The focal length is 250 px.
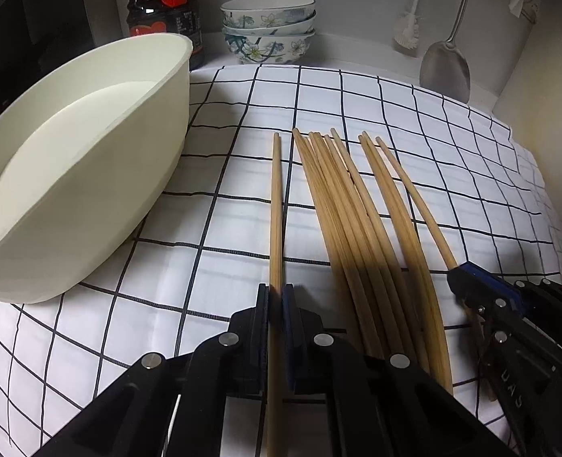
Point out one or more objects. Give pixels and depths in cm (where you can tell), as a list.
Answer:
- checked cloth [457, 154]: 21.4 cm
- pale board [549, 93]
- large cream bowl [134, 129]: 9.0 cm

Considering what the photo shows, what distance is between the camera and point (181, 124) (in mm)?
146

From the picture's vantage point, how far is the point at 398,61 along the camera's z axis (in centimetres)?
30.7

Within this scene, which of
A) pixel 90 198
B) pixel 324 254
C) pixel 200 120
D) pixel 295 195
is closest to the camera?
pixel 90 198

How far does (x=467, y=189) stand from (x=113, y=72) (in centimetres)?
40.7

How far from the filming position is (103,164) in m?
0.081

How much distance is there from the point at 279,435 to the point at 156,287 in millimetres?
103

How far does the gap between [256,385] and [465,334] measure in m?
0.143

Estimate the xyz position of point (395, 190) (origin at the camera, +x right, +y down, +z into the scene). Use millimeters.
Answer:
(86, -28, 170)

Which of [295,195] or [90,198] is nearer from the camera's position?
[90,198]

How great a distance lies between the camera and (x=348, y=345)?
7.3cm

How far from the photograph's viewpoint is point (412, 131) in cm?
22.3

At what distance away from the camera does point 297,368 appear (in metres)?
0.068

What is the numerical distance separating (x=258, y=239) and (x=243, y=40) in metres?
0.234

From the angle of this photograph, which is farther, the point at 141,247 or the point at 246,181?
the point at 246,181

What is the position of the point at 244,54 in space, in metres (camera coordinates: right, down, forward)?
(-0.042, -0.208, 0.240)

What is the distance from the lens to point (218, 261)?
5.39 inches

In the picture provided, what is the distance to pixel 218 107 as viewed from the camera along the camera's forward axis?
21.6 centimetres
